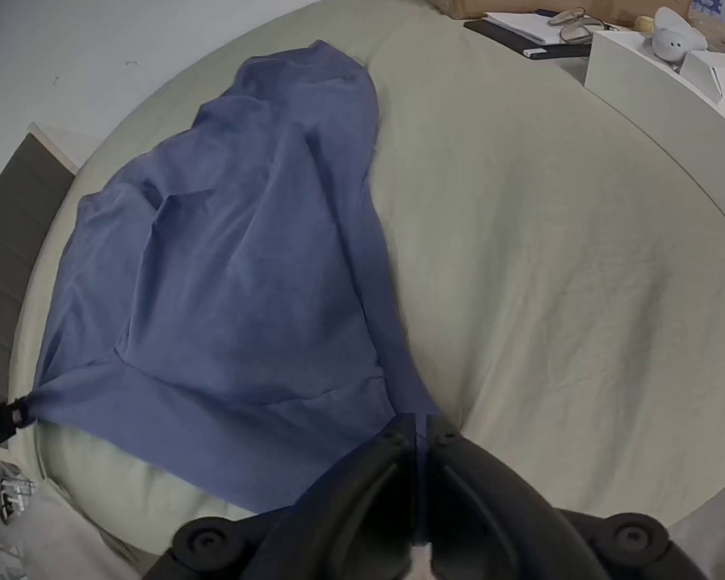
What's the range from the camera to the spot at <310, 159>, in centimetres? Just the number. 20.6
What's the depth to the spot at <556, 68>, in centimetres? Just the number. 20.6
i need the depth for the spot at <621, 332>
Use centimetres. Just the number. 11.0
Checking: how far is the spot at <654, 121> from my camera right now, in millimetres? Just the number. 133
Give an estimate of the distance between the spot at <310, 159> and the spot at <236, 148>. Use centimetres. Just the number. 11.2
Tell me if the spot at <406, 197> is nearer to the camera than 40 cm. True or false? true
